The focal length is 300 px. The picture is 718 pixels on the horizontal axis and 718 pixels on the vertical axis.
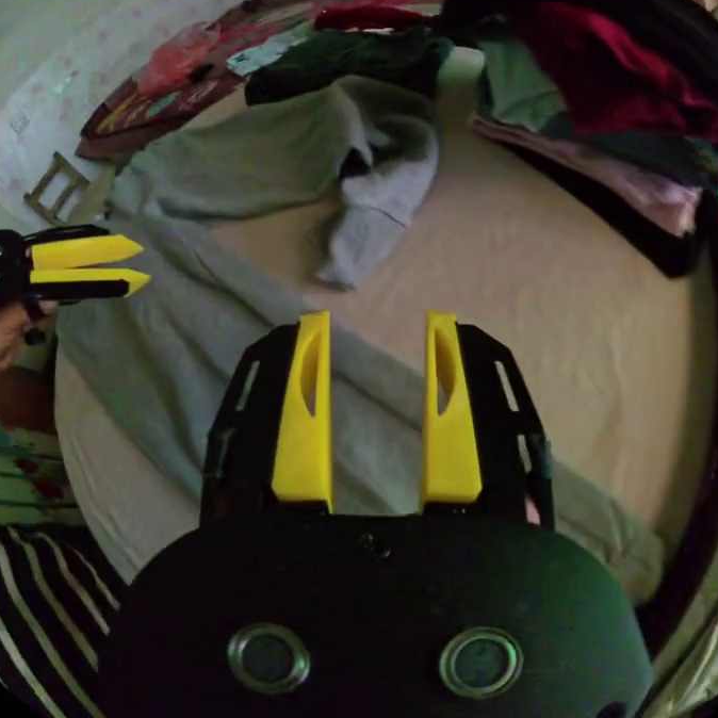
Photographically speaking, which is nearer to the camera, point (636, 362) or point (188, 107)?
point (636, 362)

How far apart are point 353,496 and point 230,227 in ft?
1.554

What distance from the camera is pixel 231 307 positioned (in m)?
0.409

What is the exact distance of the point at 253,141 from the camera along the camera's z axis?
1.716ft

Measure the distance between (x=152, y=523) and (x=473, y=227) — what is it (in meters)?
0.648

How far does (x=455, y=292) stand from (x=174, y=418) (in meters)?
0.427

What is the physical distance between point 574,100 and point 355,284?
387 millimetres

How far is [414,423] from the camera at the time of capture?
0.312 metres

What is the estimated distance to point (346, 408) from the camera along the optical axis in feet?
1.090

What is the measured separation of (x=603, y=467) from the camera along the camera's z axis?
287mm

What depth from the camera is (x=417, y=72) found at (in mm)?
460

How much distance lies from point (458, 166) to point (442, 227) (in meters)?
0.142

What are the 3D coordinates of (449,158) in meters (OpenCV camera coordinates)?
(0.157, -0.350, 0.435)

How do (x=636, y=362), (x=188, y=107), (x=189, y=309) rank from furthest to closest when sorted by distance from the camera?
(x=188, y=107) → (x=189, y=309) → (x=636, y=362)

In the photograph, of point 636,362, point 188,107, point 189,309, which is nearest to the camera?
point 636,362

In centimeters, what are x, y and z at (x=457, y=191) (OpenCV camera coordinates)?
(15.8, -26.7, 41.5)

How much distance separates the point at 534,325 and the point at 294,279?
33.9 cm

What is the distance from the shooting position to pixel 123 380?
1.358ft

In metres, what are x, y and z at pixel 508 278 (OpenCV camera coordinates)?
(0.205, -0.107, 0.368)

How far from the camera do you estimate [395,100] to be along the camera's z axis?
415 millimetres

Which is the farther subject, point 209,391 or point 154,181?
point 154,181

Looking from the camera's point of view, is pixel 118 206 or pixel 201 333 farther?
pixel 118 206

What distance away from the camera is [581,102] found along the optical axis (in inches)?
8.21
